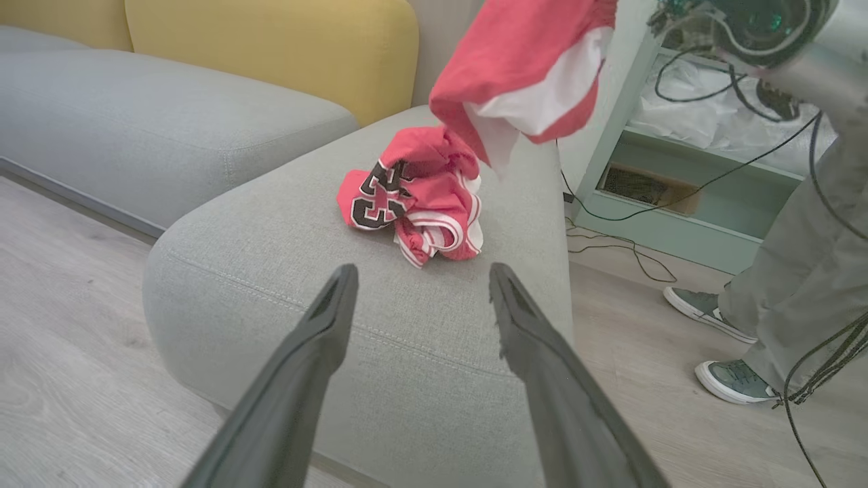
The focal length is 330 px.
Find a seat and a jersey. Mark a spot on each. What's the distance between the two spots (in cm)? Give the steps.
Seat: pixel (271, 270), depth ≈ 38.1 cm
Jersey: pixel (407, 196), depth ≈ 37.8 cm
Offset across the image ≈ 17.7 cm
Depth offset = 38.1 - 37.8 = 0.3 cm
Distance = √(offset across the image² + depth offset²) = √(17.7² + 0.3²) = 17.7 cm
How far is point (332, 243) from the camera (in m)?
0.41
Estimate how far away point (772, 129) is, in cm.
102.7
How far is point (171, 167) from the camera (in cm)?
67.8
